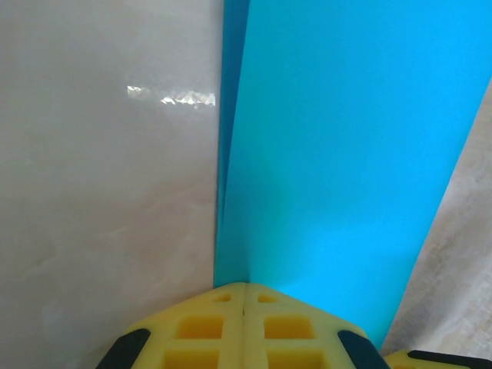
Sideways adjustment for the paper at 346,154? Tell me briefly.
Should be 2.9 centimetres to the right.
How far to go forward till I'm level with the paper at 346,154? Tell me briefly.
Roughly 1.2 centimetres.
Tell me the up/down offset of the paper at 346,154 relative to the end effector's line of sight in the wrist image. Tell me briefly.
Just 4.3 centimetres up.
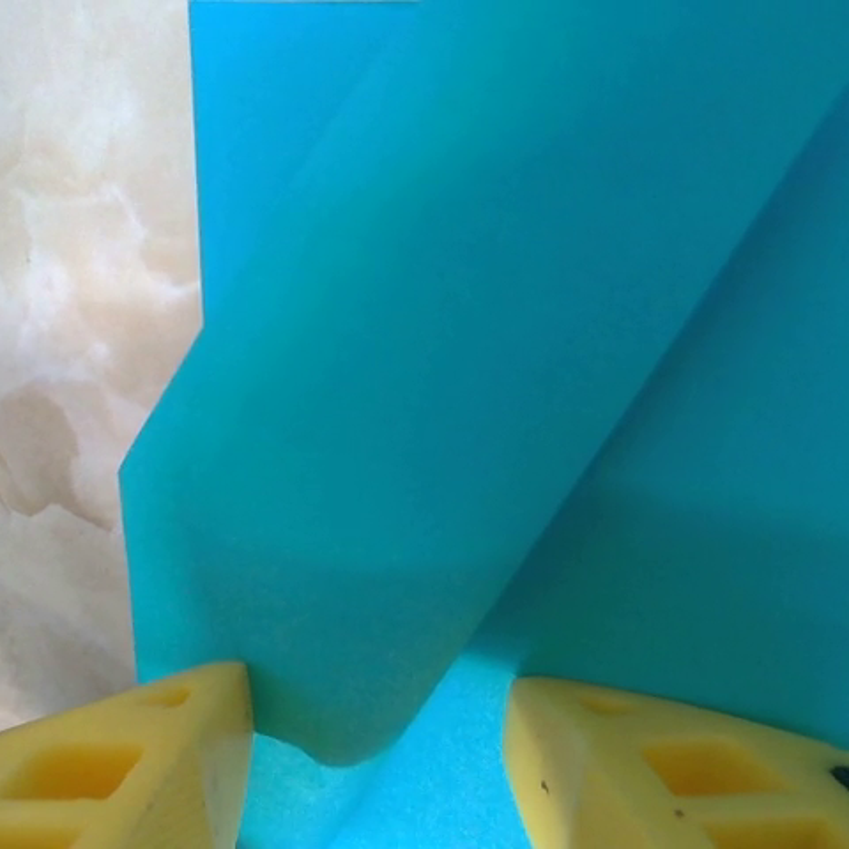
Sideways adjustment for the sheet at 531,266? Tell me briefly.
Should be 1.3 centimetres to the right.
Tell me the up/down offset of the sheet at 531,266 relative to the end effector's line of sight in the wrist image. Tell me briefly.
Just 5.8 centimetres up.
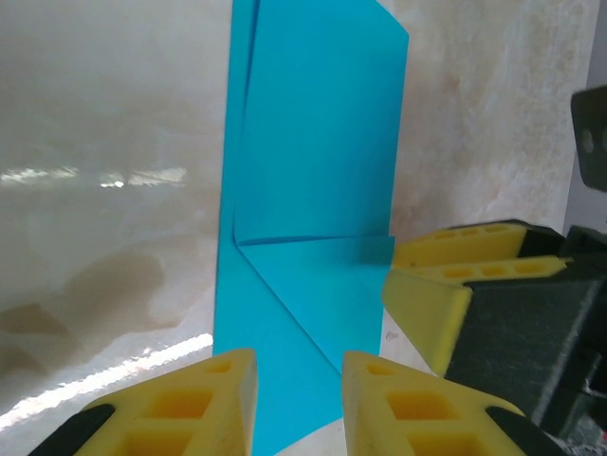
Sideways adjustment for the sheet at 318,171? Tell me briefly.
Should be 0.7 centimetres to the right.
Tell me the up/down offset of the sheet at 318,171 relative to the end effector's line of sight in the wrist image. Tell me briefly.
Just 2.7 centimetres up.
